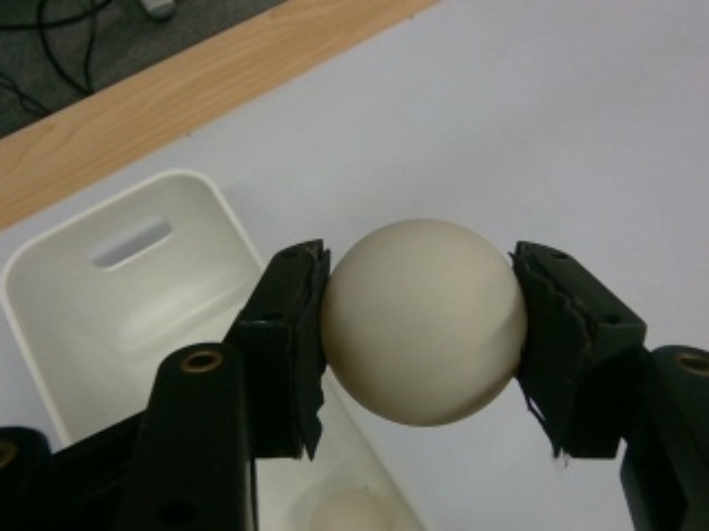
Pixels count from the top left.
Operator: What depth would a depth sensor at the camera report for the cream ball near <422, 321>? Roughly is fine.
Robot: 8 cm.
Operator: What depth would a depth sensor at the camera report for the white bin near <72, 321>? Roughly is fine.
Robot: 24 cm.
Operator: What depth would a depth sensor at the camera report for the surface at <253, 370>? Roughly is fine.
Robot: 8 cm.
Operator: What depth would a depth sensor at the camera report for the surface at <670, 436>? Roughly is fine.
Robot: 6 cm.
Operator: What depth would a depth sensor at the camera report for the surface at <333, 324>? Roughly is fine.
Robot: 9 cm.
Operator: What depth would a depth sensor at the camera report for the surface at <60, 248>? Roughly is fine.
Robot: 22 cm.
